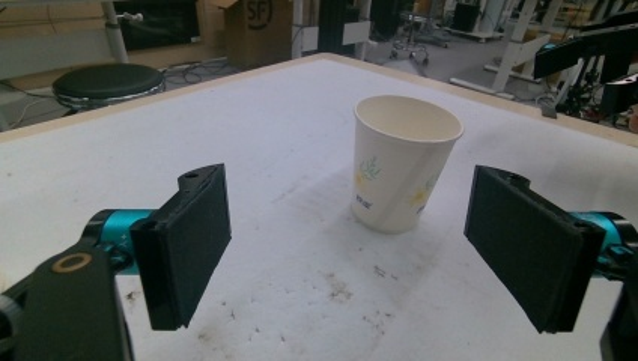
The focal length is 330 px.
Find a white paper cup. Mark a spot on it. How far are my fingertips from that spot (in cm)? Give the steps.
Where the fingertips would meet: pixel (347, 201), depth ≈ 11.4 cm
White paper cup: pixel (388, 154), depth ≈ 19.6 cm
Ahead = object depth - fingertip depth = 19.6 - 11.4 = 8.2 cm
Right of the fingertips ≈ 3.2 cm
Down from the fingertips ≈ -2.3 cm
Distance = √(ahead² + right² + down²) = √(8.2² + 3.2² + (-2.3)²) = 9.1 cm
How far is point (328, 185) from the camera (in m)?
0.282
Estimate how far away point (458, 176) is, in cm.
30.9
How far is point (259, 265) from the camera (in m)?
0.206
